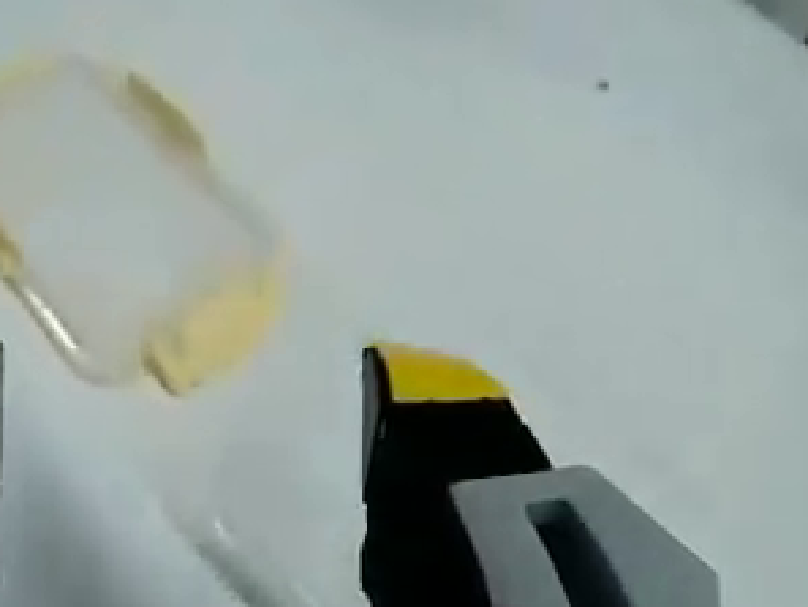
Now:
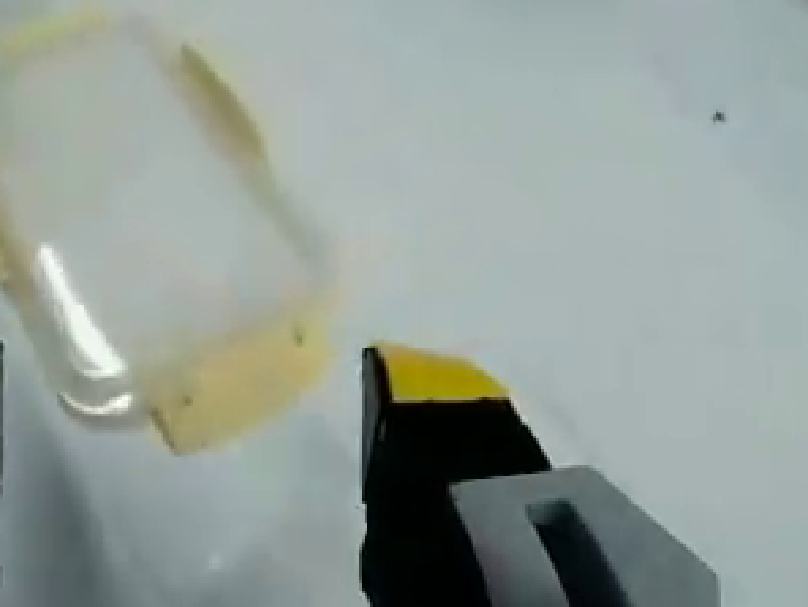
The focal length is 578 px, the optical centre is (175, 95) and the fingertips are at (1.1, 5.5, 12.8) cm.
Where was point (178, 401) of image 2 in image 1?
[160, 364]
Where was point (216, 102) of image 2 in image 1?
[163, 118]
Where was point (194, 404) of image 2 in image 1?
[174, 365]
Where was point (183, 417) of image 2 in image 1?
[167, 377]
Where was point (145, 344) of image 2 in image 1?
[125, 325]
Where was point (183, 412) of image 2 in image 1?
[166, 373]
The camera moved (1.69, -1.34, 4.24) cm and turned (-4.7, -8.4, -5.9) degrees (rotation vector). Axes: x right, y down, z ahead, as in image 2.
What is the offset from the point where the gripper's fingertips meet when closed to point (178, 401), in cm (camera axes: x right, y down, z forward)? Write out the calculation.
Match in image 1: (160, 364)
Lens distortion: too large to triangulate
Estimated depth: about 16.1 cm
Right of the camera: about 0.1 cm
Down from the camera: about 9.5 cm
From the fingertips = (right, down, depth) - fingertips = (0.1, 9.5, 16.1) - (1.1, 5.5, 12.8) = (-1.0, 4.0, 3.3) cm
Between the fingers? no
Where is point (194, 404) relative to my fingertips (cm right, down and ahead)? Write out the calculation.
Match in image 1: (174, 365)
Lens distortion: too large to triangulate
Estimated depth: about 16.0 cm
Right of the camera: about 0.6 cm
Down from the camera: about 9.5 cm
From the fingertips = (right, down, depth) - fingertips = (0.6, 9.5, 16.0) - (1.1, 5.5, 12.8) = (-0.5, 4.0, 3.2) cm
Between the fingers? no
